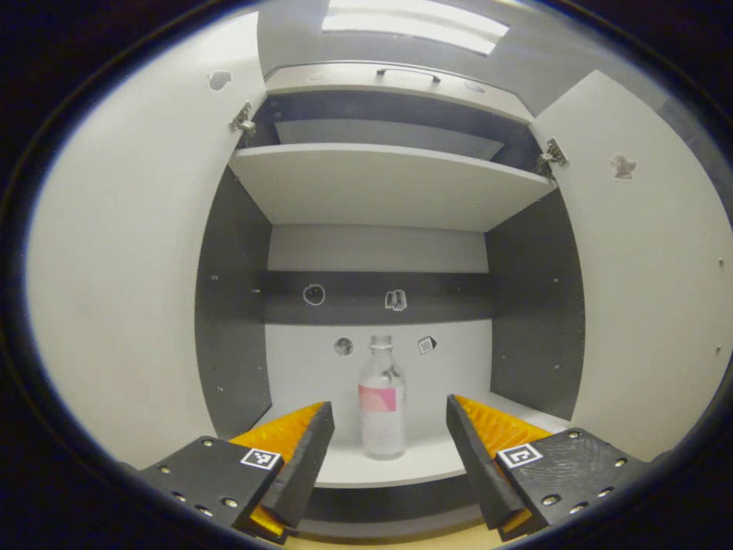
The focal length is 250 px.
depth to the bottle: 249 millimetres
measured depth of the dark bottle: dark bottle not found
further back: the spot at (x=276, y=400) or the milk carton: no milk carton visible
